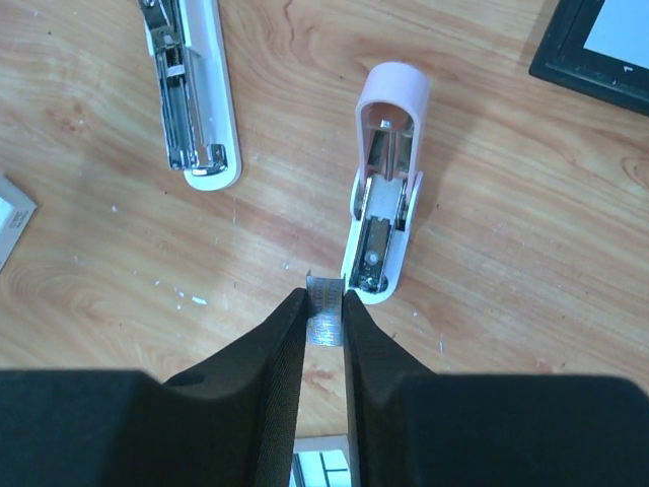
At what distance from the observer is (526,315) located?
198 mm

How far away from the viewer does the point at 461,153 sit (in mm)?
197

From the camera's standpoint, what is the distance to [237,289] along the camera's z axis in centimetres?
23.4

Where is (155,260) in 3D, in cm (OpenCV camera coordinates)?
(-9.3, 0.9, 24.4)

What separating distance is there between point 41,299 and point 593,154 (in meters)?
0.308

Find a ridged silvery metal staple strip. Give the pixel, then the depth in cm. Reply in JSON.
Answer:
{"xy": [322, 293], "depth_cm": 14.4}

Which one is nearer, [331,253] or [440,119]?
[440,119]

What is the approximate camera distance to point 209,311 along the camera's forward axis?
0.240 m

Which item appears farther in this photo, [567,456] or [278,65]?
[278,65]

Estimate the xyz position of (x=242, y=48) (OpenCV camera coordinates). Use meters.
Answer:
(-0.040, -0.097, 0.216)

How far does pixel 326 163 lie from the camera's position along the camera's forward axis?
0.213 m

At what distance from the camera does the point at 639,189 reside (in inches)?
7.08

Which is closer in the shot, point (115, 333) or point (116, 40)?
point (116, 40)

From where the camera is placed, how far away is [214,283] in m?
0.237

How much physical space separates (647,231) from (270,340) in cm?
17.5

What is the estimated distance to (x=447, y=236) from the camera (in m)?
0.203

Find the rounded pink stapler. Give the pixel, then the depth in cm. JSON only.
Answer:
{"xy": [384, 172], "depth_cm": 18.0}

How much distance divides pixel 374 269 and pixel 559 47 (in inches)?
4.54

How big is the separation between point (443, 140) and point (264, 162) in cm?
8.8
